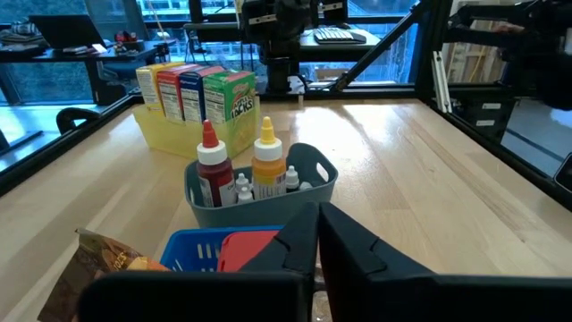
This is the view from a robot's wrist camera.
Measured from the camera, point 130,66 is 2559 mm away.
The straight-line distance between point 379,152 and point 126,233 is 375 mm.
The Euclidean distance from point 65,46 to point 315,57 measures 1766 mm.
